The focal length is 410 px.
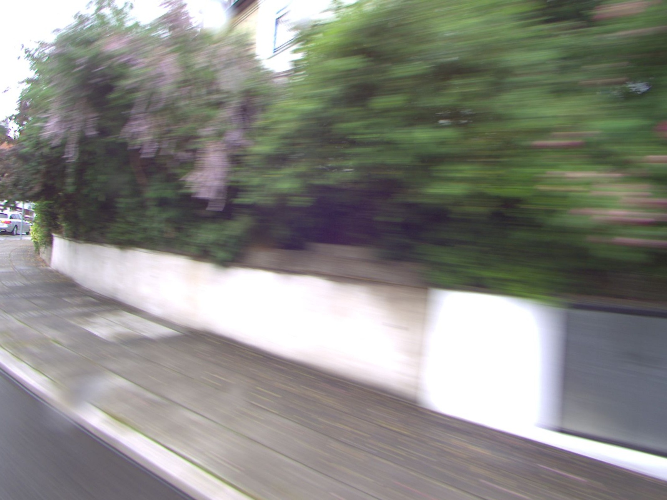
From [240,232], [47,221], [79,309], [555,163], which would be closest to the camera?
[555,163]

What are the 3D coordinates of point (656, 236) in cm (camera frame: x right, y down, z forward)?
(251, -10, 331)

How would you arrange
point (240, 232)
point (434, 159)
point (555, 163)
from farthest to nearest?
point (240, 232) > point (434, 159) > point (555, 163)

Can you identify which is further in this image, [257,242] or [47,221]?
[47,221]

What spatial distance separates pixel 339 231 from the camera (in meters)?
6.16

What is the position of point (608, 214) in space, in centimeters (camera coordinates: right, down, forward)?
(190, -23, 293)

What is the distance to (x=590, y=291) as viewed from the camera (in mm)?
3945

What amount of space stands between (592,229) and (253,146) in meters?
3.74

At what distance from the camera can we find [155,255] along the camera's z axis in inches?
274

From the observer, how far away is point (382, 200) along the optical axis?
13.9 ft

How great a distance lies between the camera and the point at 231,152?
6008 millimetres

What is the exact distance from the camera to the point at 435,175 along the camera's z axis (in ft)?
12.6

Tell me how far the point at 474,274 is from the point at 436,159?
120 centimetres

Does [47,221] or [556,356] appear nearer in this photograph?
[556,356]

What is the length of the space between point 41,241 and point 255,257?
364 inches

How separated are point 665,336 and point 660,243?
74 centimetres

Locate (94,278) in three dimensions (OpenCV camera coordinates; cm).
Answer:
(-499, 58, 839)

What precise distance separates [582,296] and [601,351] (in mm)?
514

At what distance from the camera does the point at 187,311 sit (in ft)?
20.9

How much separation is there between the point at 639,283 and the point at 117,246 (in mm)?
7995

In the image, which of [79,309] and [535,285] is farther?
[79,309]

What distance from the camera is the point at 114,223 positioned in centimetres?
773

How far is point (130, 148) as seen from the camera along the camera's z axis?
6.31 metres
